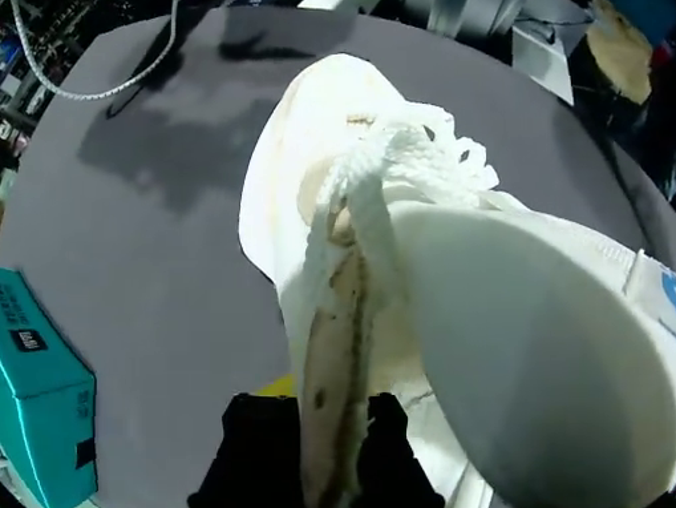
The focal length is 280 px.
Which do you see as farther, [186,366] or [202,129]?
[202,129]

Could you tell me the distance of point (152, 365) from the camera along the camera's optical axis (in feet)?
0.807

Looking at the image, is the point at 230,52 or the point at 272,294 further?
the point at 230,52

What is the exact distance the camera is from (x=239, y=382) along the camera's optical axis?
23.9 centimetres

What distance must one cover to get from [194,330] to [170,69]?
378 millimetres

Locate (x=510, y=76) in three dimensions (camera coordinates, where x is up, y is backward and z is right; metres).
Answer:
(0.236, -0.263, 0.229)

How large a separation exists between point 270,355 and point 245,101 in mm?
276

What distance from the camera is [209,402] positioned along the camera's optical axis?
0.238 metres

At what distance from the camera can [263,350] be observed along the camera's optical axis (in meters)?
0.242

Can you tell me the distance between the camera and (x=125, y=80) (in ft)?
1.027

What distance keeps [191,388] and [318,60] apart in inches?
15.63

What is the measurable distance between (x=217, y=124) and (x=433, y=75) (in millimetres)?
257

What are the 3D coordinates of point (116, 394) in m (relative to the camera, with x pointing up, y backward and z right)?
(-0.177, -0.243, -0.285)

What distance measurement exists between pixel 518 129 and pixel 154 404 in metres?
0.528

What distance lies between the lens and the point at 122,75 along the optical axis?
317 millimetres

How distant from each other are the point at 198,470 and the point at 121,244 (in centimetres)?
28.8

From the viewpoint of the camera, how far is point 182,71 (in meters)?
0.298

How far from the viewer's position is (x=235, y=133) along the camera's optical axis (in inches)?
10.75

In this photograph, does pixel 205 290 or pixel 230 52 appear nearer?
pixel 205 290

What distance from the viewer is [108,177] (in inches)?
11.16

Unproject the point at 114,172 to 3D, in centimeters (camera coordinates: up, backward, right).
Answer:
(11.7, -28.3, -30.3)
